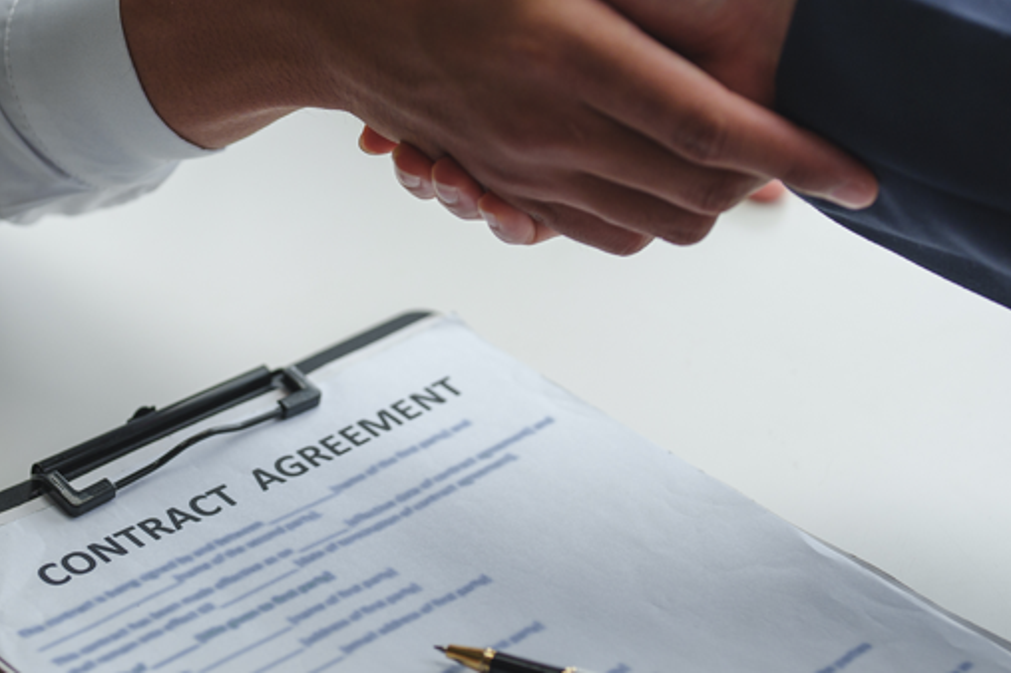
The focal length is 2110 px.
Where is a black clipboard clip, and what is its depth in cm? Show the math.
Location: (166, 427)
Opposite edges: (40, 488), (307, 377)
Span in pixels = √((307 - 40)² + (488 - 377)²) = 289 px
Physical span ≈ 8.5 cm
Depth = focal length · physical span / span in pixels = 2110 · 8.5 / 289 = 62.1 cm
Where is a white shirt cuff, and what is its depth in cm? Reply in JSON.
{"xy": [74, 76], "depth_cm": 67.5}
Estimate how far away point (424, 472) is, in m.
0.62
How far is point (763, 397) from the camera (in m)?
0.66
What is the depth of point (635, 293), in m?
0.72
